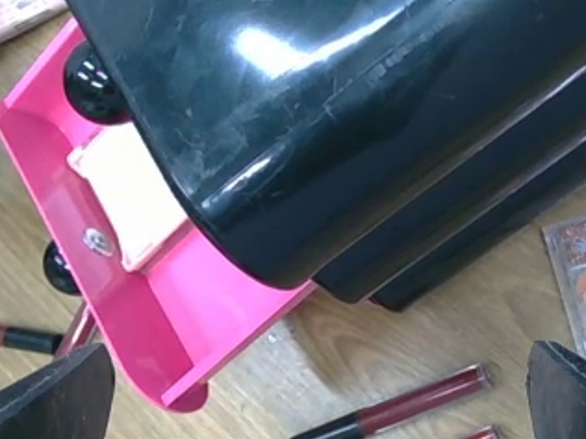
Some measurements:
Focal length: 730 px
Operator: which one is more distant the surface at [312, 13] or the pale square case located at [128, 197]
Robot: the pale square case located at [128, 197]
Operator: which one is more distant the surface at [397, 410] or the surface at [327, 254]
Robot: the surface at [397, 410]
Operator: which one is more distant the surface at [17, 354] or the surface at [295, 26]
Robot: the surface at [17, 354]
